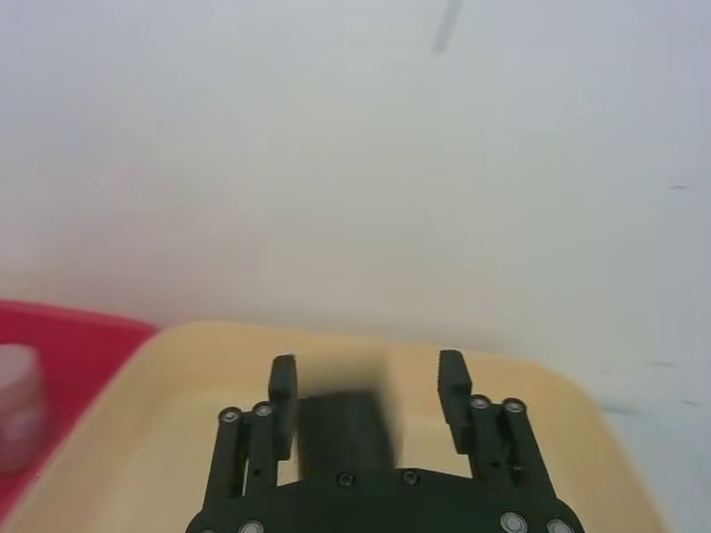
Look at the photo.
(1) What's the camera's distance to the spot at (x=202, y=293)? Round it.
Solution: 0.48 metres
(2) What's the camera's distance to the spot at (x=560, y=187)? Round it.
Solution: 0.38 metres
(3) The spot at (x=497, y=297) or the spot at (x=208, y=439): which one is farther away from the camera?
Solution: the spot at (x=497, y=297)
(4) For this image, determine the depth of the spot at (x=105, y=129). Round it.
Solution: 0.43 metres
